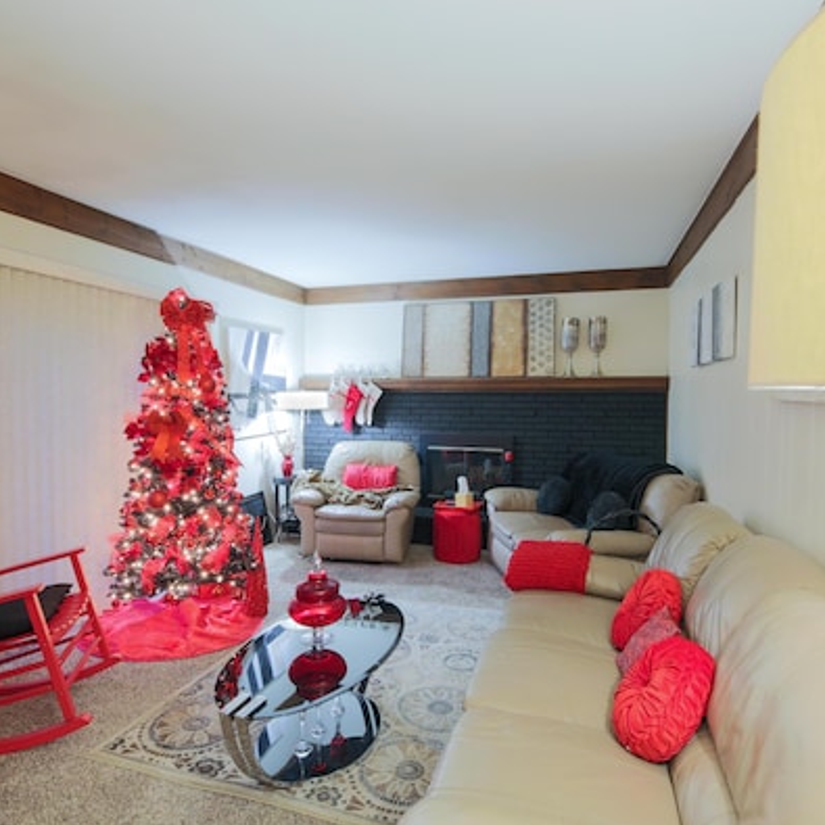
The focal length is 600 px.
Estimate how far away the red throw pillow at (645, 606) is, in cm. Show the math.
Opposite edges: (610, 625), (682, 590)
True size ≈ 29.9 cm
Size in the image = √((682 − 610)² + (625 − 590)²) = 80 px
Depth = focal length × true size / size in the image = 600 × 29.9 / 80 = 224.2 cm
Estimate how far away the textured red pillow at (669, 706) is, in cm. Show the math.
Opposite edges: (702, 647), (625, 749)
True size ≈ 33.3 cm
Size in the image = √((702 − 625)² + (749 − 647)²) = 128 px
Depth = focal length × true size / size in the image = 600 × 33.3 / 128 = 156.1 cm
